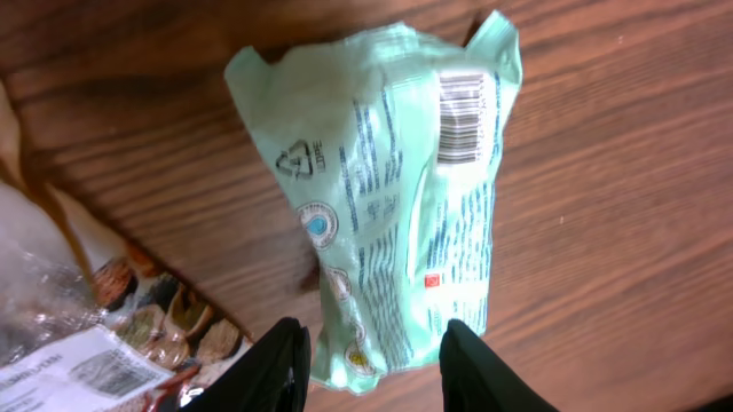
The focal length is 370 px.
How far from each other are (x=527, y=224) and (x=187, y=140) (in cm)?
13.5

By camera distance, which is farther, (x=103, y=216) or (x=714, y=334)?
(x=714, y=334)

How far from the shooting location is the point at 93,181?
11.4cm

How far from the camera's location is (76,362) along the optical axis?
0.12m

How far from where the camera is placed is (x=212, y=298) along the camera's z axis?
0.15 metres

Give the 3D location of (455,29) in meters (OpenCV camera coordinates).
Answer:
(0.026, -0.054, 0.111)

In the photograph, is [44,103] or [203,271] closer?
[44,103]

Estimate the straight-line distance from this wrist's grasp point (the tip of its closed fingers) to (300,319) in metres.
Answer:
0.07

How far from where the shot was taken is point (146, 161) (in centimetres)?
11.4

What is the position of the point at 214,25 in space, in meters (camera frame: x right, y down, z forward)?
(-0.041, -0.049, 0.099)

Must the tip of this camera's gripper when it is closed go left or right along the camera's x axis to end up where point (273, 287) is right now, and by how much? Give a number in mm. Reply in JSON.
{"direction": "left", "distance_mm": 37}

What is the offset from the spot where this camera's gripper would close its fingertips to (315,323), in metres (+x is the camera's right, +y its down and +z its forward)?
(-0.022, 0.018, 0.070)

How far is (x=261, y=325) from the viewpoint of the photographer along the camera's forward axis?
16.0 centimetres

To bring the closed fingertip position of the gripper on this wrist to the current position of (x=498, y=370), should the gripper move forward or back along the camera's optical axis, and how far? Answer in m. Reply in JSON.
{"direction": "back", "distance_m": 0.028}

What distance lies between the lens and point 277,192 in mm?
129

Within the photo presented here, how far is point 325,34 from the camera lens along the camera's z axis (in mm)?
105

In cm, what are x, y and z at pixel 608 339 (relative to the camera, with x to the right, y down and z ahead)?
(14.4, 7.9, 22.0)

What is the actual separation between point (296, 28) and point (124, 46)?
0.04m

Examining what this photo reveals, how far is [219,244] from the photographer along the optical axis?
5.30 inches

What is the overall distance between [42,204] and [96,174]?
0.02 m

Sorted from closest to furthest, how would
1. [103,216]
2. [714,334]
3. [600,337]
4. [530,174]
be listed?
1. [103,216]
2. [530,174]
3. [600,337]
4. [714,334]

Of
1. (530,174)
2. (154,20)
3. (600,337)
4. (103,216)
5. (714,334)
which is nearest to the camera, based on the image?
(154,20)

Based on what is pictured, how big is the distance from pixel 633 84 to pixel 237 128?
0.14 metres

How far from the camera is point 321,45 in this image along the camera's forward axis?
105 mm

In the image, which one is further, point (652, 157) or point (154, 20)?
point (652, 157)

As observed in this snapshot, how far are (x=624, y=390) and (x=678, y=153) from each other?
193 mm

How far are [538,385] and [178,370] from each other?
20.9 cm
